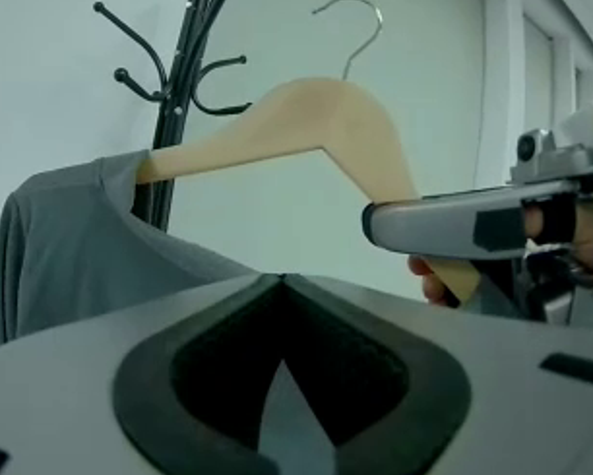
### Which of the two, the point at (72, 194) or the rack at (185, 43), is further from the camera?
the rack at (185, 43)

### Camera distance of the point at (508, 344)?
about 6.2 cm

### camera to the point at (43, 6) distance pls
about 45.7 cm

### Can you measure the rack at (185, 43) to the point at (204, 111)?
about 12.6 cm

